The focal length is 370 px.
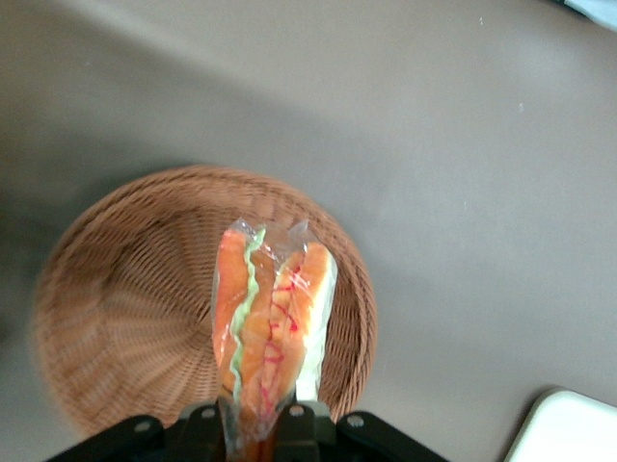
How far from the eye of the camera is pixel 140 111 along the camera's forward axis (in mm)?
335

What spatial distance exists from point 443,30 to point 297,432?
37.6 cm

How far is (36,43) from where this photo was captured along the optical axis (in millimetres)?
318

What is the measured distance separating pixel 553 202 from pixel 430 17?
227 mm

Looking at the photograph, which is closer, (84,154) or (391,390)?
(84,154)

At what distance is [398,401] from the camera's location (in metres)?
0.411

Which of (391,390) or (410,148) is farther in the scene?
(391,390)

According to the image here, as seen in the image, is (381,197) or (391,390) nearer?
(381,197)

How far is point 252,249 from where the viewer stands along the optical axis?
17.6cm

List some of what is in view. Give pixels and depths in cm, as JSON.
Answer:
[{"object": "basket", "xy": [125, 318], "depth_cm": 35.0}, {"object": "sandwich", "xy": [272, 327], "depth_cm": 14.0}]

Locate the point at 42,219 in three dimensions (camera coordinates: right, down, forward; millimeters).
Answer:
(-246, -15, 340)

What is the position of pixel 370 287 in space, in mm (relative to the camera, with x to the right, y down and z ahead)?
(52, 45, 329)

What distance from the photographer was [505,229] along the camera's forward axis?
1.285 ft

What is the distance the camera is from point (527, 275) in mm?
403

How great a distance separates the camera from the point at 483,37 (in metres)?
0.358

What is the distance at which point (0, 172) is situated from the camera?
33.0 cm

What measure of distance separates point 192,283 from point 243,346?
232 millimetres

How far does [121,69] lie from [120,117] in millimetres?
41
